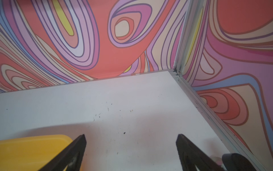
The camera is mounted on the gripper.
For the jaws to reach the yellow tray near <33, 149>, they need to travel 21.1 centimeters to the left, 11.7 centimeters down and 6.0 centimeters forward.
